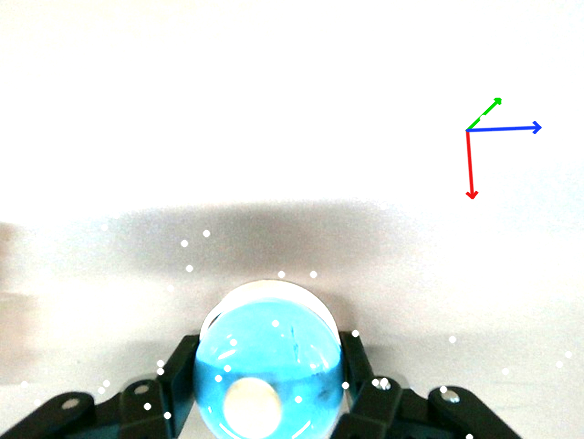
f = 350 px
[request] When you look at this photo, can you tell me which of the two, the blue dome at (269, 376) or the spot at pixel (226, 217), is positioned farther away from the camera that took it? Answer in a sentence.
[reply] Of the two, the blue dome at (269, 376) and the spot at pixel (226, 217), the farther is the spot at pixel (226, 217).
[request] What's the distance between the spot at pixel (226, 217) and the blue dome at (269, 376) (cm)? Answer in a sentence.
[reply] The vector from the spot at pixel (226, 217) to the blue dome at (269, 376) has a length of 6.7 centimetres.
